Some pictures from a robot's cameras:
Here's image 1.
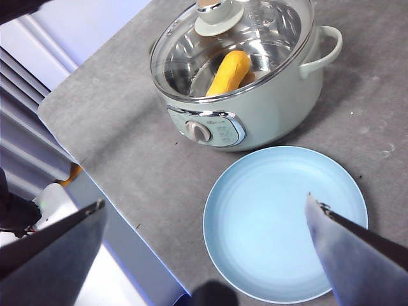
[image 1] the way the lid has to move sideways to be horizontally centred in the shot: left.
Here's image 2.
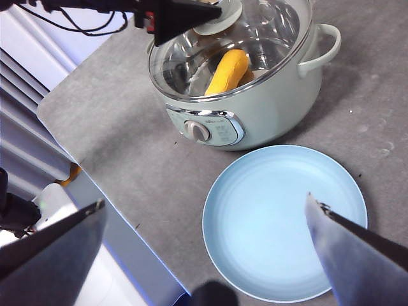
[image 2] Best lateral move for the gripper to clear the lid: left.
